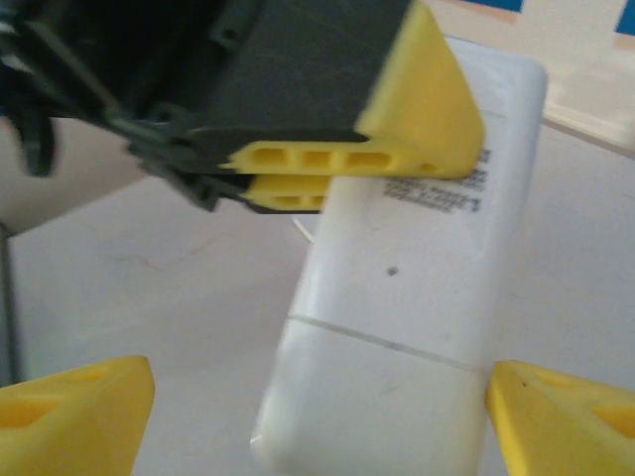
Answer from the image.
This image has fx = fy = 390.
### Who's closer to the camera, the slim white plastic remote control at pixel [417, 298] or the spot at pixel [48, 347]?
slim white plastic remote control at pixel [417, 298]

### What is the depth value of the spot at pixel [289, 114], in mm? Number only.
77

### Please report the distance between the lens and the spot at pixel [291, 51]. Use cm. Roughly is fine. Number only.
8

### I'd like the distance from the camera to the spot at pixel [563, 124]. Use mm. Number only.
560

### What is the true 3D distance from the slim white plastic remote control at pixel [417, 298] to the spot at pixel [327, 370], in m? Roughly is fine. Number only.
0.03

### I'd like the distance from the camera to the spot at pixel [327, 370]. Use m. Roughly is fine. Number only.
0.09

